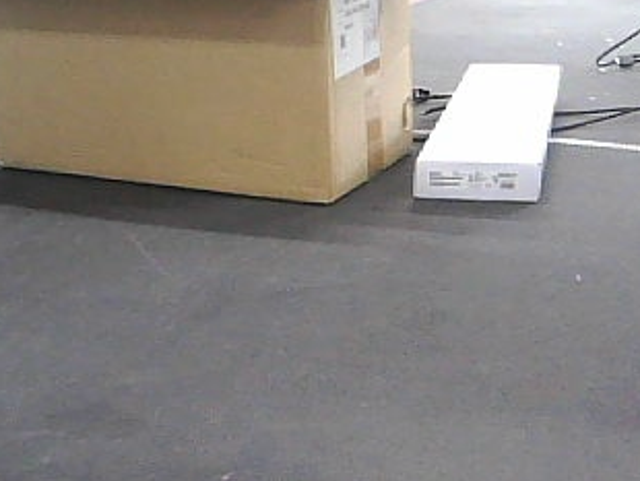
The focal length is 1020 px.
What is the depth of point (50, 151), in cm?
122.0
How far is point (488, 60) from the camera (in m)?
1.985
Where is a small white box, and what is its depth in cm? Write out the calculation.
Position in the image: (486, 151)
Opposite edges: (435, 128), (548, 134)
Apparent size = sqrt((548 - 435)^2 + (134 - 128)^2) = 113 px
True size ≈ 13.8 cm
Depth = focal length * true size / apparent size = 1020 * 13.8 / 113 = 124.6 cm
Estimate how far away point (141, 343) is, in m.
0.805
